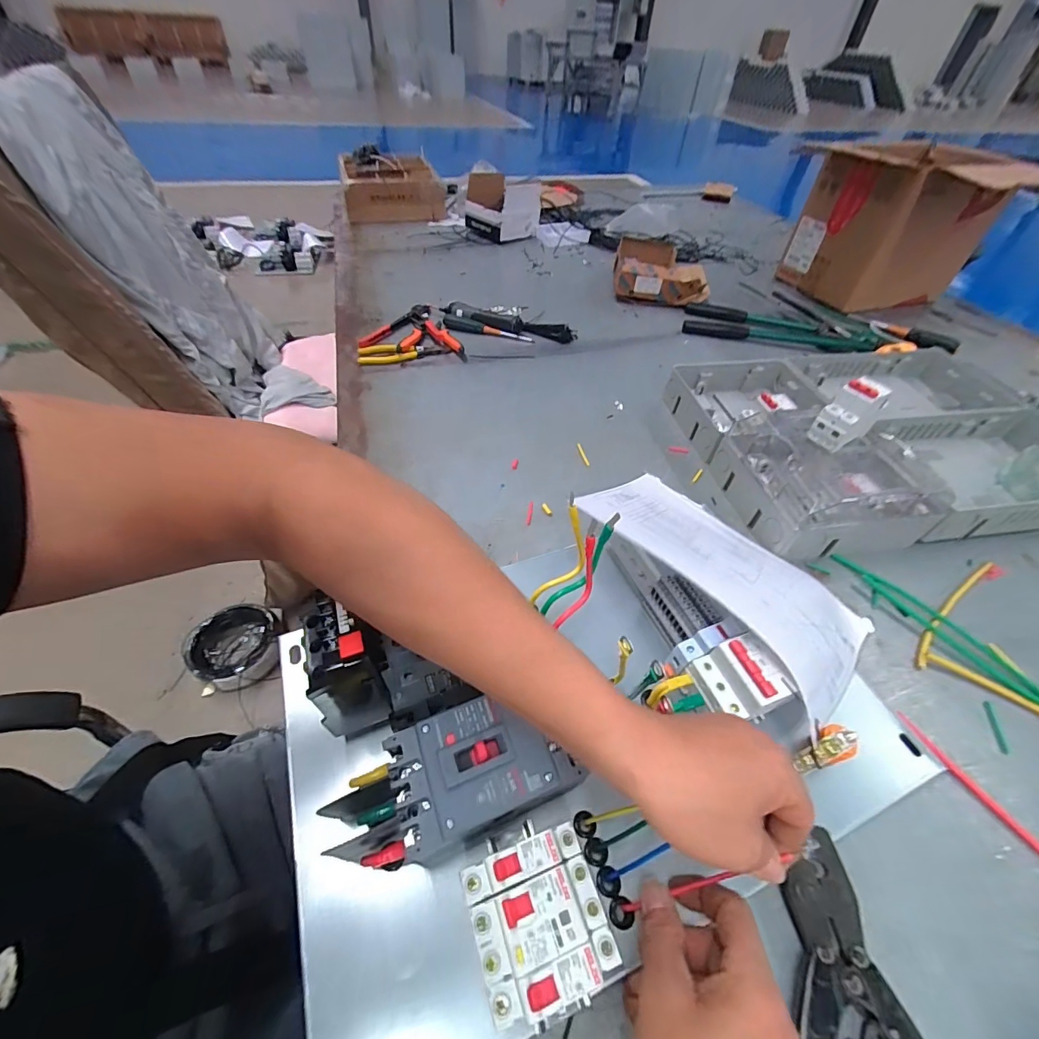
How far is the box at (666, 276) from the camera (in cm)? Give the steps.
Edges: (612, 270), (708, 283)
True span ≈ 22.7 cm
Apparent span = √((708 − 612)² + (283 − 270)²) = 97 px
Focal length ≈ 440 px
Depth = focal length × true span / apparent span = 440 × 22.7 / 97 = 103.0 cm
